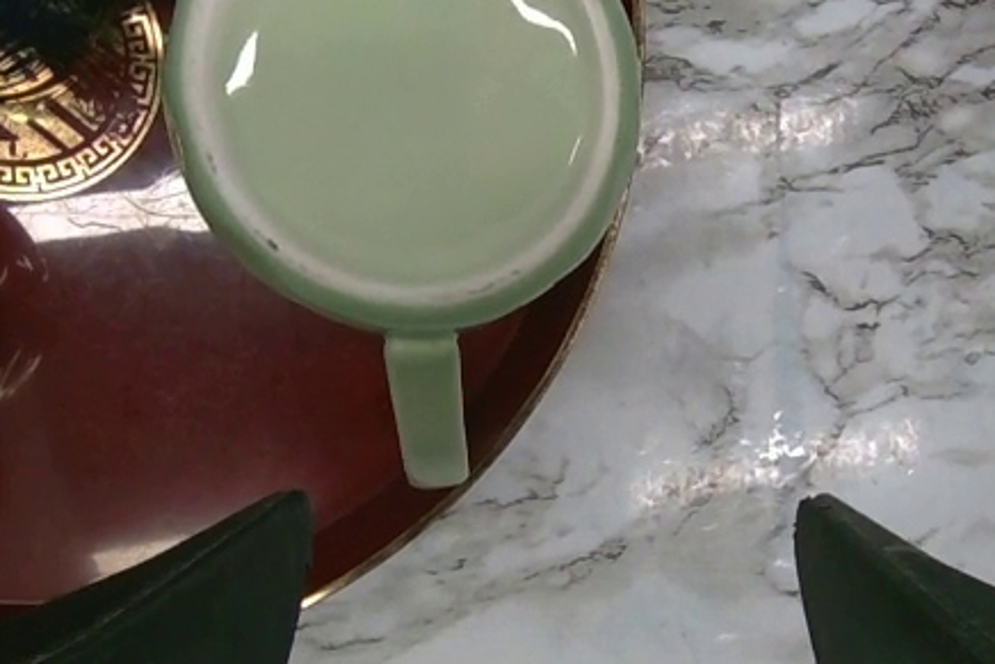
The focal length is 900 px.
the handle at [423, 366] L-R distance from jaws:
Left: 2.5 cm.
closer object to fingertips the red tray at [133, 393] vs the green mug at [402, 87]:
The green mug.
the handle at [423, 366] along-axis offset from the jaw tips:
3.4 cm.
